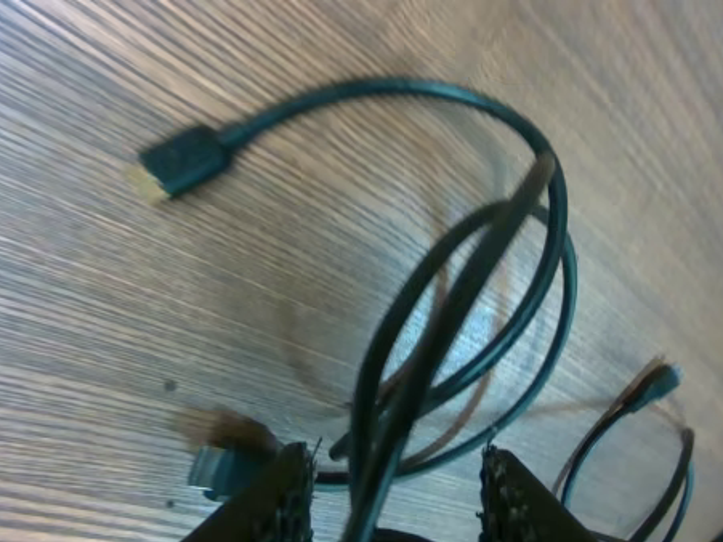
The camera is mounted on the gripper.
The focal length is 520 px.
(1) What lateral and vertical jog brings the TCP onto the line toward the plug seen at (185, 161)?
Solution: 6.1 cm to the left and 4.1 cm up
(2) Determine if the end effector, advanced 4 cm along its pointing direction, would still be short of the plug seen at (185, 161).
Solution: yes
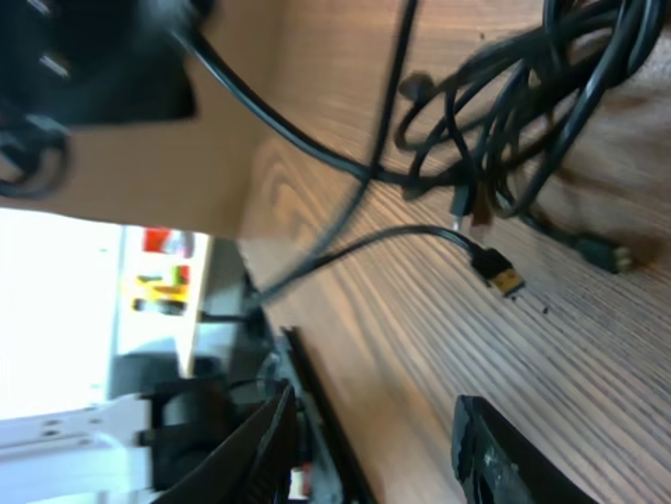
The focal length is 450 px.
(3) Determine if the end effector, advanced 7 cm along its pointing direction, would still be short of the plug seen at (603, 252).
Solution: yes
